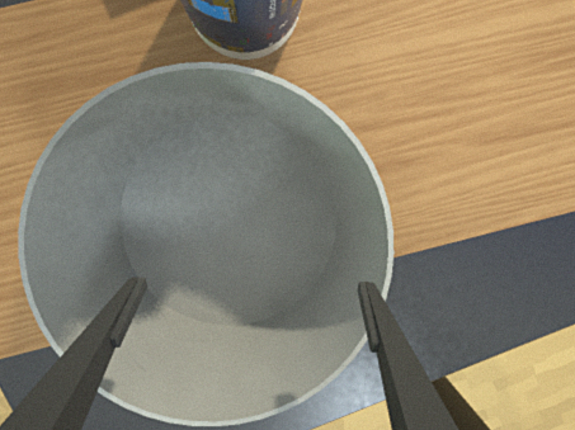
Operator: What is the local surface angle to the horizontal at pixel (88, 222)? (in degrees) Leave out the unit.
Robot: 85
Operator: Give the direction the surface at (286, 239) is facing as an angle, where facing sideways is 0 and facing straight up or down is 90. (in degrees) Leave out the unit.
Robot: 90
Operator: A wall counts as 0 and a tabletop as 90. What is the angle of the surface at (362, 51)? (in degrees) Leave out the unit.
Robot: 90
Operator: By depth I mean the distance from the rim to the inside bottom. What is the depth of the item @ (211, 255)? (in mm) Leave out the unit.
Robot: 85
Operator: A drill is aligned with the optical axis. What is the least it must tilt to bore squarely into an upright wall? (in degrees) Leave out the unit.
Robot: 82
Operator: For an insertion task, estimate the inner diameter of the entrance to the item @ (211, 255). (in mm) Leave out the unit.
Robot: 144
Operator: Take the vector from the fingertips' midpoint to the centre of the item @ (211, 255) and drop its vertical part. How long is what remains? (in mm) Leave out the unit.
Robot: 17
